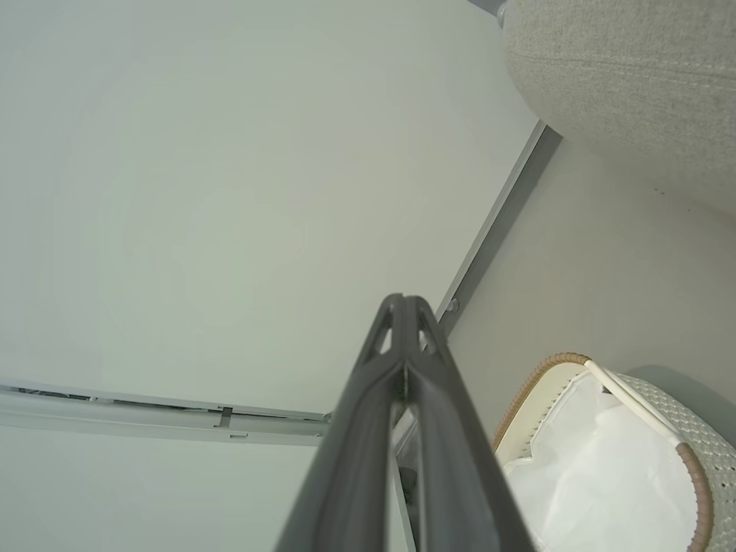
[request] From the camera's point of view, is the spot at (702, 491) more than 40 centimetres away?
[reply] No
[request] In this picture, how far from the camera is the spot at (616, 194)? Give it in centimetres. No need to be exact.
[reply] About 56 centimetres from the camera.
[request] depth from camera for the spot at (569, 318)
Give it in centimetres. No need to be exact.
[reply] I'd estimate 60 centimetres.
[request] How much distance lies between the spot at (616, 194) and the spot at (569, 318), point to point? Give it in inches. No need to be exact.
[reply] ~8 inches
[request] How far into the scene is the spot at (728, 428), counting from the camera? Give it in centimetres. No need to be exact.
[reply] I'd estimate 36 centimetres.
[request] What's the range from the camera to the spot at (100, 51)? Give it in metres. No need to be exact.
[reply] 0.54 metres, roughly.
